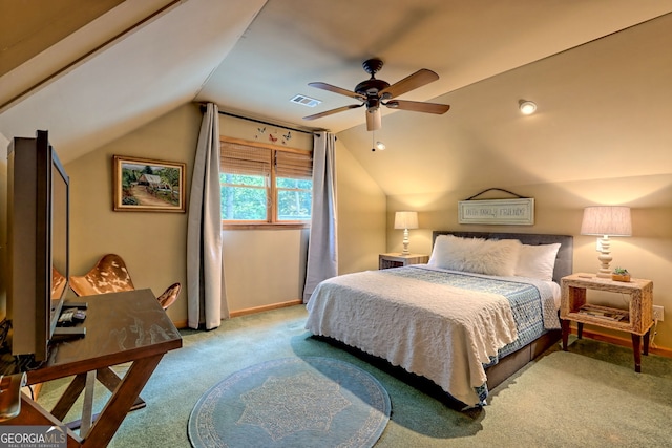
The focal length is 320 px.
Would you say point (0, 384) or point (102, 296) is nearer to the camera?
point (0, 384)

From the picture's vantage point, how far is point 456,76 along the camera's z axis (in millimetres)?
2785

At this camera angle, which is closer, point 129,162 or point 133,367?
point 133,367

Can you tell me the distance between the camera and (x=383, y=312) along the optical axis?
8.20 ft

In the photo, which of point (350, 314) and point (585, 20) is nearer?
point (585, 20)

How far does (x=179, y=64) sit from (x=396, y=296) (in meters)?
2.31

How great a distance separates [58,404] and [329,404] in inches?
58.5

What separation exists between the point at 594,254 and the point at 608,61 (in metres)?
1.90

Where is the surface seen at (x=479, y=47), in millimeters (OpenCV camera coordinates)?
(1039, -1279, 2311)

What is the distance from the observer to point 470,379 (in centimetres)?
197

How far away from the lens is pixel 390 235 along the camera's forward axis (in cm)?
546

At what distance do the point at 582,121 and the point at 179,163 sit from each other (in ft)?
13.0

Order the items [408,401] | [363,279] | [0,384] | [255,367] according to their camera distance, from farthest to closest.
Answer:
1. [363,279]
2. [255,367]
3. [408,401]
4. [0,384]

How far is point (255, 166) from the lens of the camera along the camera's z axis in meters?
4.07

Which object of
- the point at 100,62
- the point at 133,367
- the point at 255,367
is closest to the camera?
the point at 133,367

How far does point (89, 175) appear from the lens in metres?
3.00

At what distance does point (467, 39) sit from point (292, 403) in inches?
108

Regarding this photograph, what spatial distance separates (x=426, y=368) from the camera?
2162mm

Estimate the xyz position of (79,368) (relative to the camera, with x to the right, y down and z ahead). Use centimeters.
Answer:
(-77, 44, 96)

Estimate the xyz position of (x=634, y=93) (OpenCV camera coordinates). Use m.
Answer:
(2.27, -0.99, 2.42)

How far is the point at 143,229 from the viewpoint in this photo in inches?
130

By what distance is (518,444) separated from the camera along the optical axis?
5.69 feet

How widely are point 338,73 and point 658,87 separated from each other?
238 centimetres
